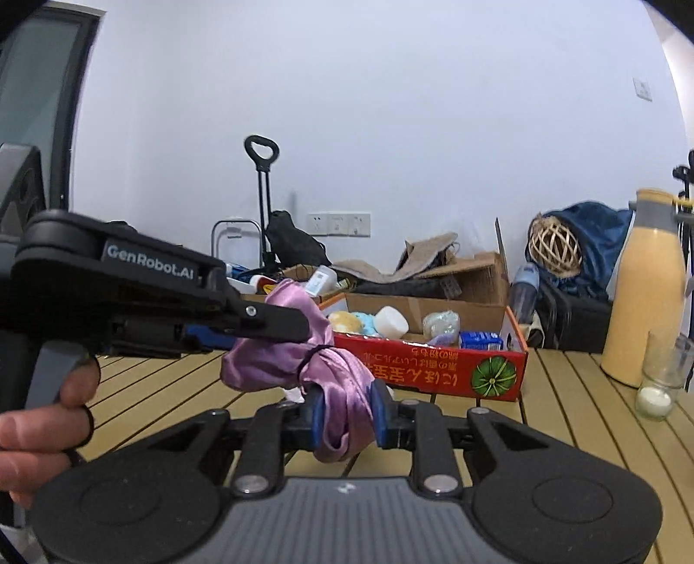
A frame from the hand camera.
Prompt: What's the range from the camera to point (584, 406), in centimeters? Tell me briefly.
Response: From where the picture was taken, point (584, 406) is about 33.0 cm away.

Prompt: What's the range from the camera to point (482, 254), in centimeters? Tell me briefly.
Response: From where the picture was taken, point (482, 254) is about 94.0 cm away.

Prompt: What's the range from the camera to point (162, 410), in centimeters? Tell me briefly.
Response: From where the picture was taken, point (162, 410) is about 34.6 cm away.

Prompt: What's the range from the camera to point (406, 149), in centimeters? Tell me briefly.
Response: From where the picture was taken, point (406, 149) is about 103.6 cm away.

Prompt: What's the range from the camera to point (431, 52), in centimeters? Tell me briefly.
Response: From where the picture was taken, point (431, 52) is about 88.7 cm away.

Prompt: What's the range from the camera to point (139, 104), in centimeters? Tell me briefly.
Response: From where the picture was taken, point (139, 104) is about 136.0 cm away.

